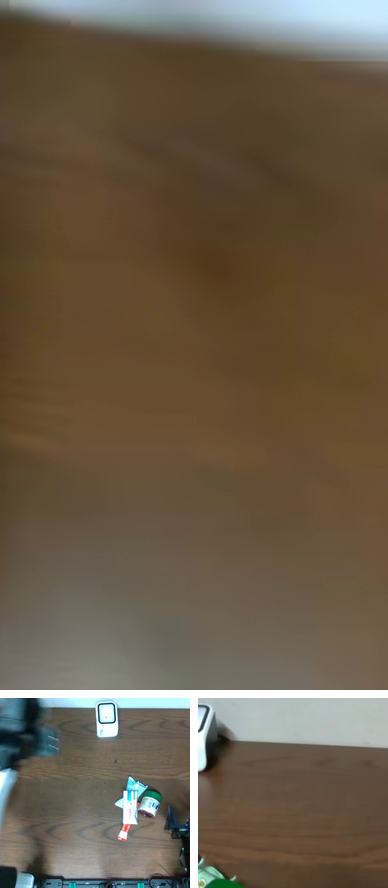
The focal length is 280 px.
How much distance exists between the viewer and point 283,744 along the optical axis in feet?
1.98

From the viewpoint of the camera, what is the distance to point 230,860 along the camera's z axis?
0.33 metres

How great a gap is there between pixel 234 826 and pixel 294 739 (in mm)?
280

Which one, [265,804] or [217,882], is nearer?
[217,882]

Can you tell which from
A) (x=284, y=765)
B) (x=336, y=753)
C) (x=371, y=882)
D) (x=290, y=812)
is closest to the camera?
(x=371, y=882)

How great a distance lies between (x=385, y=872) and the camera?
30.7 centimetres

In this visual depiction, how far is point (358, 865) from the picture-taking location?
12.54 inches

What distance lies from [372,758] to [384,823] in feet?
0.67

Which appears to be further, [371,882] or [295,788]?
[295,788]

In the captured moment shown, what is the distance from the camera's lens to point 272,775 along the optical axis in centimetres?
49.3

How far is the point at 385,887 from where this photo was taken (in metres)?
0.29

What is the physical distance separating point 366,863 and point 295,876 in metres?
0.08

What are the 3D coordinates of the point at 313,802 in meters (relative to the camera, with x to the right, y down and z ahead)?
(0.032, 0.014, 0.425)

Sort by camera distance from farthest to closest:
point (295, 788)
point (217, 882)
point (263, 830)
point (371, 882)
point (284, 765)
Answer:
point (284, 765) → point (295, 788) → point (263, 830) → point (371, 882) → point (217, 882)

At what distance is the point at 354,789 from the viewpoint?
0.45 meters

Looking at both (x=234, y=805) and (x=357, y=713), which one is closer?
(x=234, y=805)

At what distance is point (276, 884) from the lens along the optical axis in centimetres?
30.1

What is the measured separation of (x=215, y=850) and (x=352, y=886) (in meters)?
0.16

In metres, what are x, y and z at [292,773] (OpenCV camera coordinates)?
(0.001, -0.034, 0.498)

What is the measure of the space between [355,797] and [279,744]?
0.24 meters

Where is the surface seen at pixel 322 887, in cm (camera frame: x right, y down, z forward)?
(3.2, 9.9, 29.4)

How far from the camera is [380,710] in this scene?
1.785 ft

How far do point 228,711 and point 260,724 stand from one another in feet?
0.22
